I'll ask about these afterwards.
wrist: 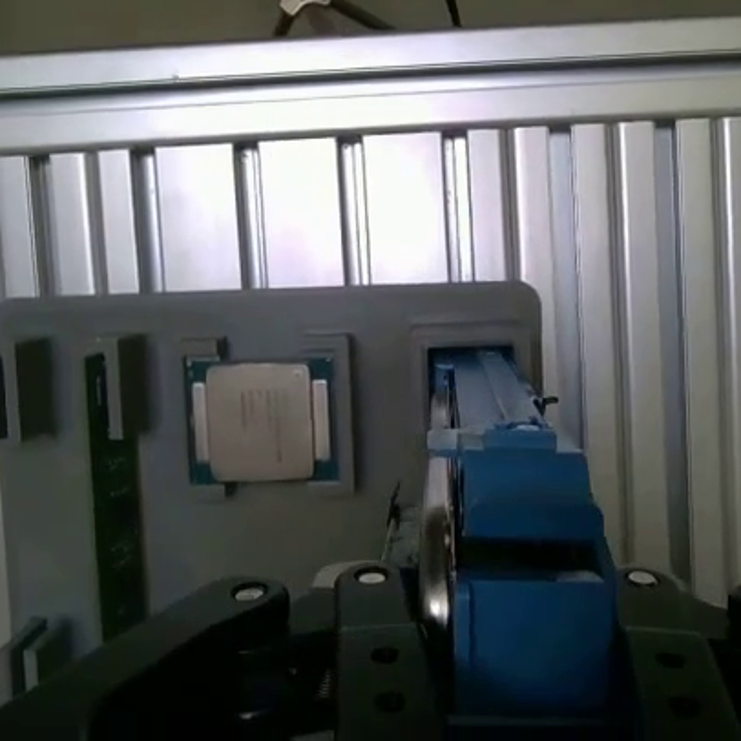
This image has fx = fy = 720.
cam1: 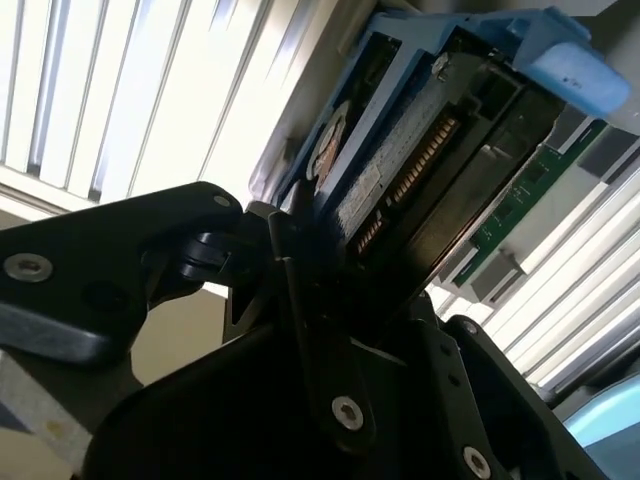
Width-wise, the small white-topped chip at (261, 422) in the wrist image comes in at 1.5 inches.
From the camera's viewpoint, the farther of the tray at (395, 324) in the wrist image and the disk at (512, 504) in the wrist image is the tray.
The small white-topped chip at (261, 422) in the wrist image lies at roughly 10.0 inches from the camera.
